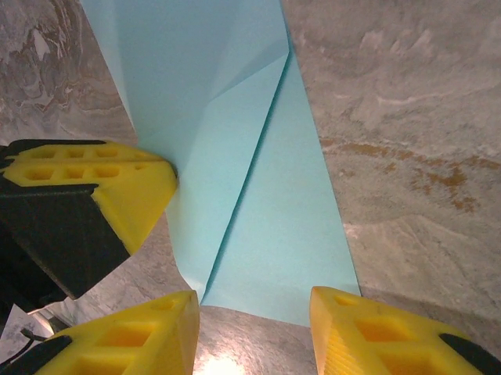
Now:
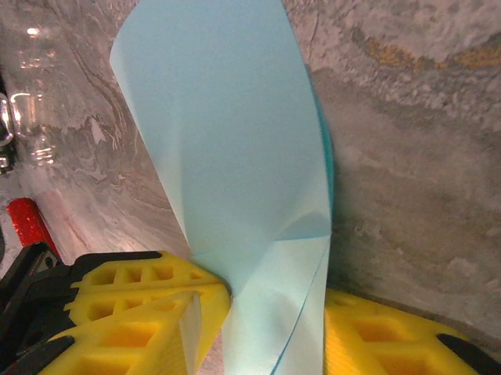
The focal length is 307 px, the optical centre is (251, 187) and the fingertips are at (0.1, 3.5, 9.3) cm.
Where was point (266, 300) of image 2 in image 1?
[213, 164]
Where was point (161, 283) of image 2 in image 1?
[105, 159]
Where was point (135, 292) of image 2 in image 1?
[76, 163]
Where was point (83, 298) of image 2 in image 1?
[19, 165]
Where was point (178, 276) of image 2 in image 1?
[122, 155]
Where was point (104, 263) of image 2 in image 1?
[43, 145]
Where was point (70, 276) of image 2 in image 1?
[5, 152]
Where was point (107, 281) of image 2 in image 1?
[46, 156]
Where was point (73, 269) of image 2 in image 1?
[9, 148]
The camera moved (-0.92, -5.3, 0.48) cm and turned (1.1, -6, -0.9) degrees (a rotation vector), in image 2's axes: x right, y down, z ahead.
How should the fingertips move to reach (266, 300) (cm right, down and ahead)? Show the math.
Same point in image 1: (213, 164)
Lens distortion: small
With the camera's turn undone = (213, 164) rotated by (-1.1, 6, 0.9) degrees = (246, 170)
Parallax in y = 170 - 300 = -130 px
Pixels from centre = 170 - 187 = -17 px
Depth = (focal length * move down - pixels from centre * move ahead) / parallax = (307 * (-5.3) - (-17) * 0.48) / (-130) = (-1627.1 - (-8.16)) / (-130) = -1618.94 / (-130) = 12.5 cm
Right of the camera = (x - centre x) * depth / focal length = (266 - 251) * 12.5 / 307 = 0.6 cm
Down from the camera = (y - centre y) * depth / focal length = (300 - 187) * 12.5 / 307 = 4.6 cm
Offset = (right, down, depth) - fingertips = (0.6, 4.6, 12.5) - (0.1, 3.5, 9.3) = (0.5, 1.1, 3.2) cm
Between the fingers? no
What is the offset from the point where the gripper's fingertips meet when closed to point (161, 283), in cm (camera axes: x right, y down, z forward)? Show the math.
Same point in image 1: (105, 159)
Lens distortion: small
With the camera's turn undone = (105, 159) rotated by (-1.1, 6, 0.9) degrees = (143, 164)
Parallax in y = 164 - 283 = -119 px
Pixels from centre = 164 - 187 = -23 px
Depth = (focal length * move down - pixels from centre * move ahead) / parallax = (307 * (-5.3) - (-23) * 0.48) / (-119) = (-1627.1 - (-11.04)) / (-119) = -1616.06 / (-119) = 13.6 cm
Right of the camera = (x - centre x) * depth / focal length = (161 - 251) * 13.6 / 307 = -4.0 cm
Down from the camera = (y - centre y) * depth / focal length = (283 - 187) * 13.6 / 307 = 4.3 cm
Offset = (right, down, depth) - fingertips = (-4.0, 4.3, 13.6) - (0.1, 3.5, 9.3) = (-4.1, 0.8, 4.3) cm
Between the fingers? no
